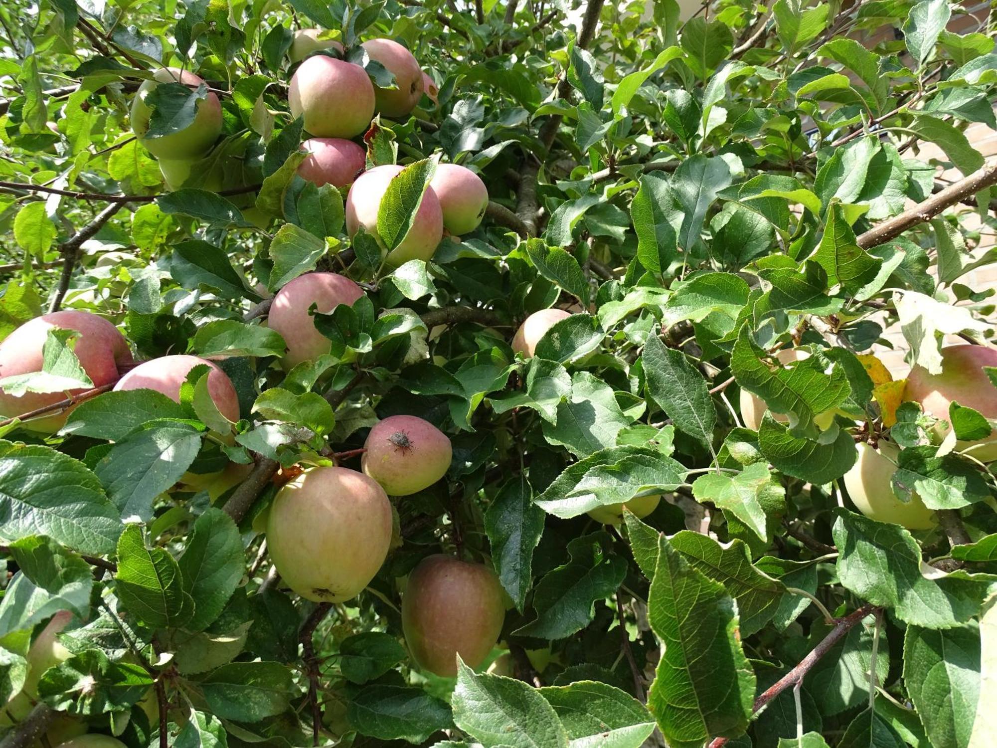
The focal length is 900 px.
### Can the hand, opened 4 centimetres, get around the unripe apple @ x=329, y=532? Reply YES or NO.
NO

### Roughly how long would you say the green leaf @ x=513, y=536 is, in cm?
7.8 centimetres

